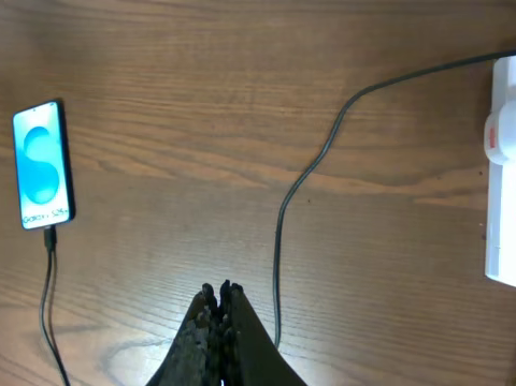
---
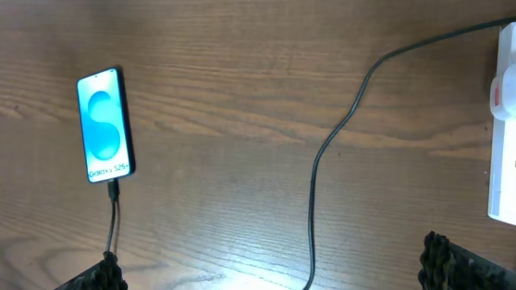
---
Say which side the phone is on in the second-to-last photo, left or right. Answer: left
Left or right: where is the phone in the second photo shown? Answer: left
